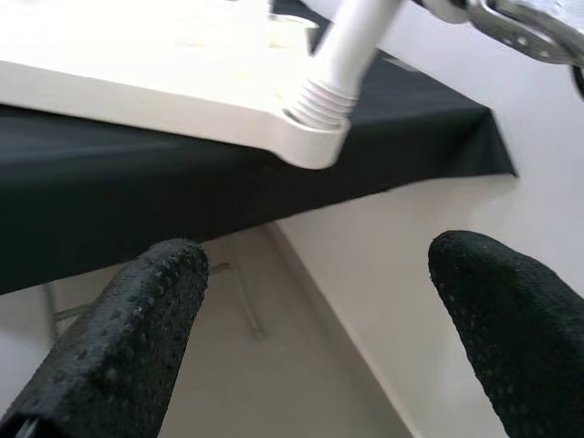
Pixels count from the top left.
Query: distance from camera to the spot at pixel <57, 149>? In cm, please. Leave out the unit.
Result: 26.1
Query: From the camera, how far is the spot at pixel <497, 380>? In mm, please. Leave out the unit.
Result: 73
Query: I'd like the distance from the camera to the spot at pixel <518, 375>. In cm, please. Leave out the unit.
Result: 6.8
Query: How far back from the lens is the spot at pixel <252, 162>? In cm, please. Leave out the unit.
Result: 32.8
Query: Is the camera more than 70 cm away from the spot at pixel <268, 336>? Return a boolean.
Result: true
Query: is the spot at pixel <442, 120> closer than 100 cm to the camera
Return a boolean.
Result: true
